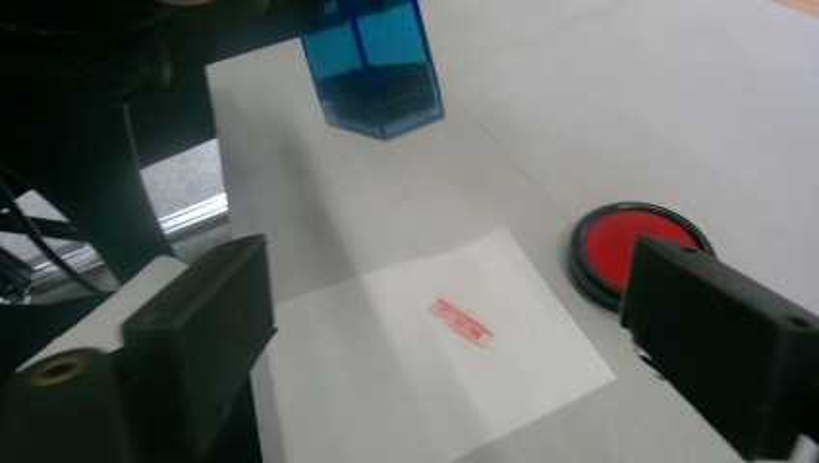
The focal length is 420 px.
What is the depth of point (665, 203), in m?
0.248
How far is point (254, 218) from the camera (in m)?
0.291
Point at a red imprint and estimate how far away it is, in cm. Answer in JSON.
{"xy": [460, 321], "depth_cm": 22.0}
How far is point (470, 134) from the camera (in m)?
0.315
